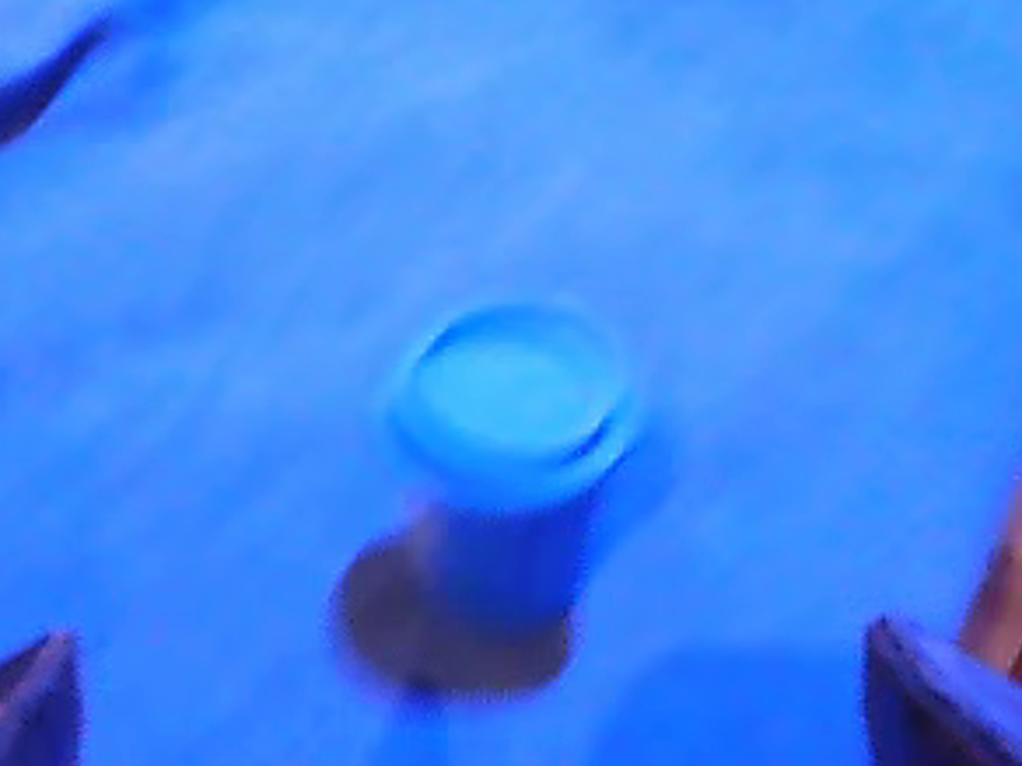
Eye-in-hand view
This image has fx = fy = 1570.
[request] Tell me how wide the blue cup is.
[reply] around 3.0 centimeters
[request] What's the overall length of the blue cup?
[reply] around 4.9 centimeters
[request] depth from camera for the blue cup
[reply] around 21.6 centimeters
